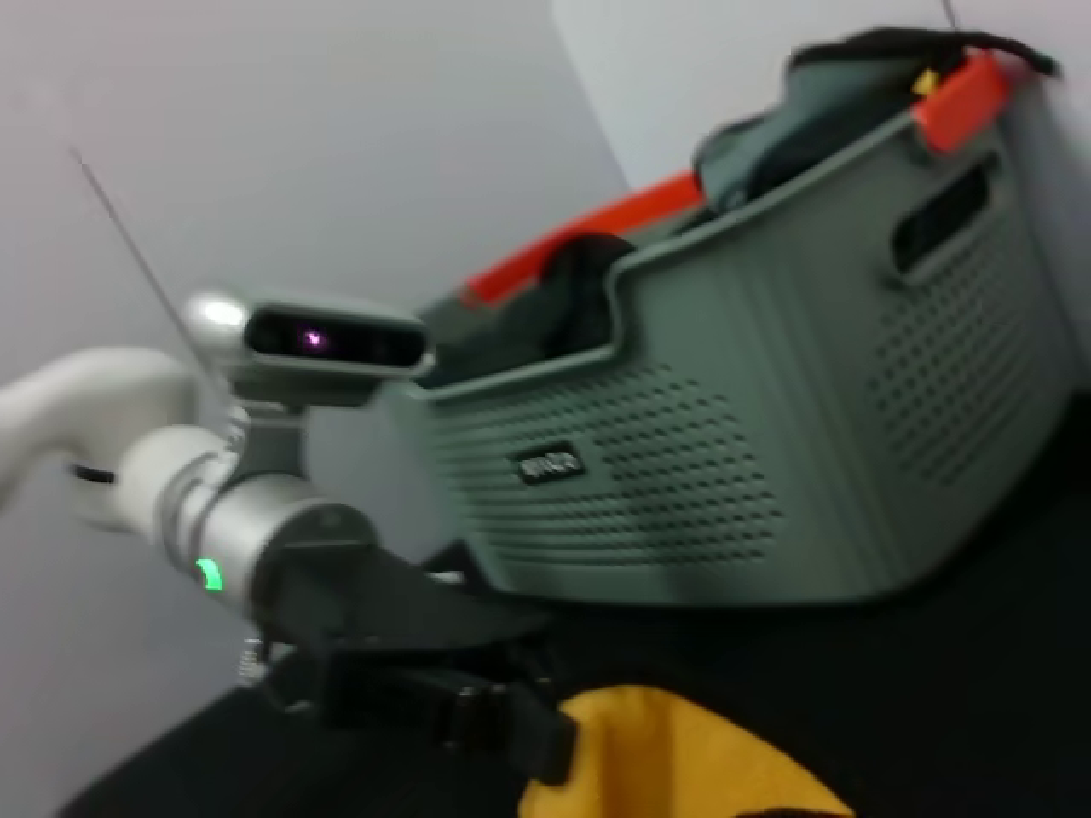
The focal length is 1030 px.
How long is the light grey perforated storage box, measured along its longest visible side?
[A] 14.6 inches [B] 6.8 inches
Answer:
[A] 14.6 inches
